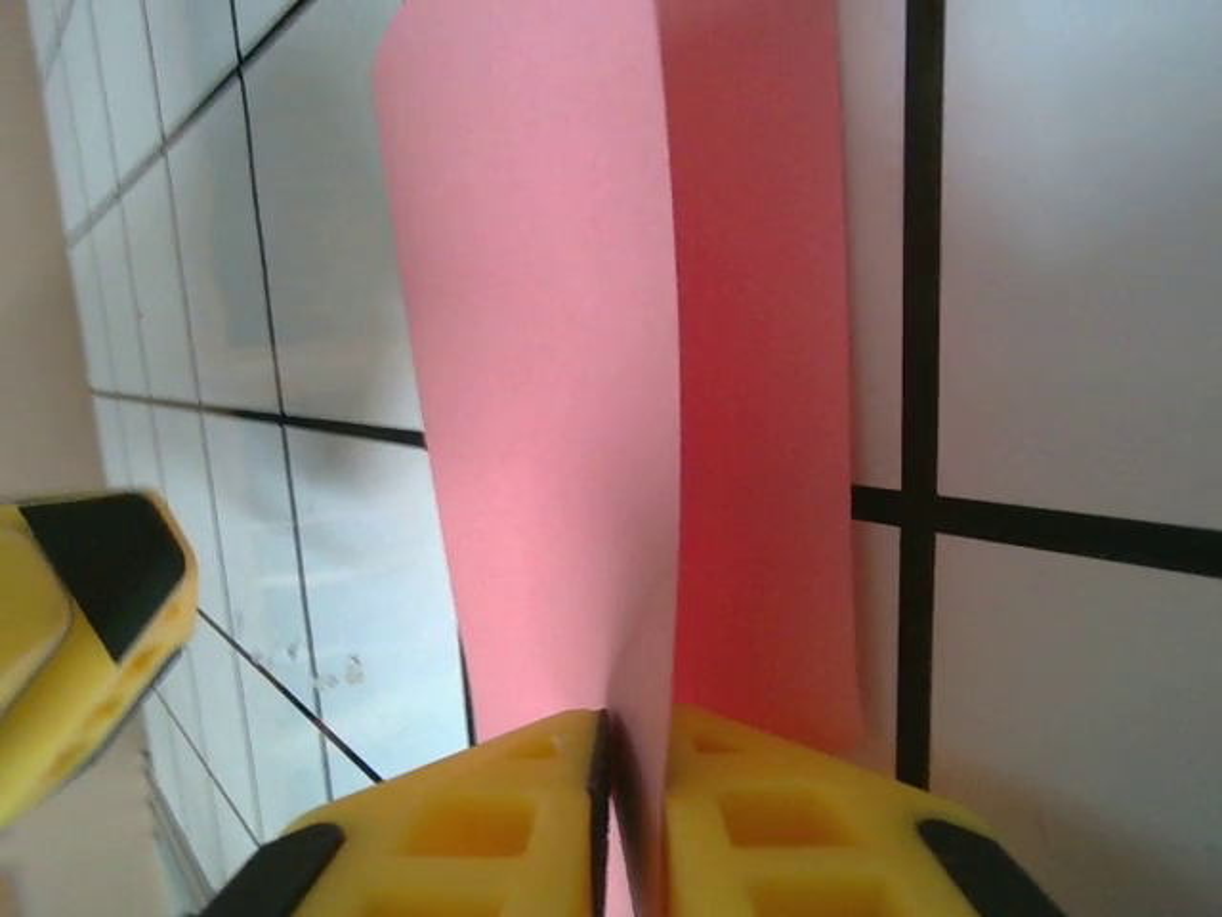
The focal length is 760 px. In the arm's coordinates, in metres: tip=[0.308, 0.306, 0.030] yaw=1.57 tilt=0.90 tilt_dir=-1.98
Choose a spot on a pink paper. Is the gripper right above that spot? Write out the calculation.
Pink paper: pixel (766, 644)
Going straight down, the gripper lands at: (692, 715)
Error right in the picture ≈ 0.010 m
Error up in the picture ≈ 0.012 m
Picture right, in the arm's axes = (cos(yaw), sin(yaw)) = (cos(1.57), sin(1.57)) = (0.001, 1.000)
Picture up, in the arm's axes = (-sin(yaw), cos(yaw)) = (-1.000, 0.001)
Move = error right · picture right + error up · picture up = 0.010 · (0.001, 1.000) + 0.012 · (-1.000, 0.001) = (-0.012, 0.010) m
New position = tip + move = (0.308, 0.306) + (-0.012, 0.010) = (0.296, 0.316) m
Distance to move = √((-0.012)² + 0.010²) = 0.016 m
Lined up (within 0.02 m)? 0.016 < 0.02, so yes
